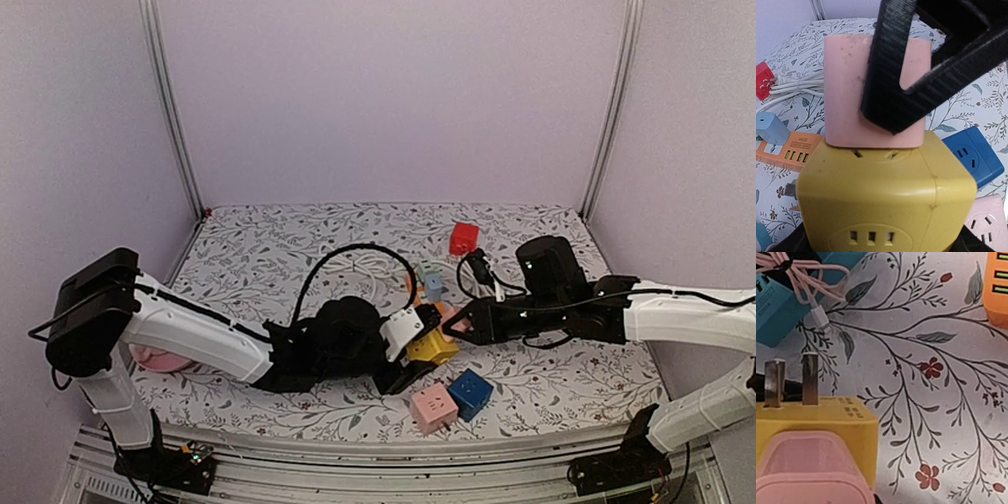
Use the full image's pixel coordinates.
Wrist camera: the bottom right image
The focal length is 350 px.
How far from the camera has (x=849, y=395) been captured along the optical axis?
0.267 metres

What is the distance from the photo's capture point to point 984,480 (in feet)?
0.712

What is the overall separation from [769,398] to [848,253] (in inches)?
7.01

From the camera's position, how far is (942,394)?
0.238 metres

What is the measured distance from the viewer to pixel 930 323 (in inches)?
9.81

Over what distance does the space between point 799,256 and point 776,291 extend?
0.046 metres

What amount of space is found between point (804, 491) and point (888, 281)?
0.729 feet

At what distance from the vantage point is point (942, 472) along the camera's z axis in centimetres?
22.9

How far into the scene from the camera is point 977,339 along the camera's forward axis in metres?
0.234

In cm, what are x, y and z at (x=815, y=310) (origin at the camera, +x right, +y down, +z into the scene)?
(-4.6, -4.7, 24.0)

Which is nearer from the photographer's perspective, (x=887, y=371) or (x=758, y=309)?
(x=887, y=371)

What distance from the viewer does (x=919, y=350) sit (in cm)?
25.0

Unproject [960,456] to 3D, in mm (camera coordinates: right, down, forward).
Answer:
(53, 52, 226)

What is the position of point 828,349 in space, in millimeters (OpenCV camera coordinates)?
(-43, -23, 282)

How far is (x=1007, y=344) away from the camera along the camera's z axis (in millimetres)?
224

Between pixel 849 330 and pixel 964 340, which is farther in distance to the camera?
pixel 849 330

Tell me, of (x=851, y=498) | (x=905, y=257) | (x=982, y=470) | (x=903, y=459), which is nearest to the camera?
(x=851, y=498)

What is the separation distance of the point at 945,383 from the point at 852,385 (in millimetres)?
72

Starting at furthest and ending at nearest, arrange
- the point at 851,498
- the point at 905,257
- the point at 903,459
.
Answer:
the point at 905,257
the point at 903,459
the point at 851,498

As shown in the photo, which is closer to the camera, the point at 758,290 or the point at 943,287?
the point at 943,287

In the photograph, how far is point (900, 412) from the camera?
249 millimetres

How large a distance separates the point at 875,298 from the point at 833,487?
0.217m

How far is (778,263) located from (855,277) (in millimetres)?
81
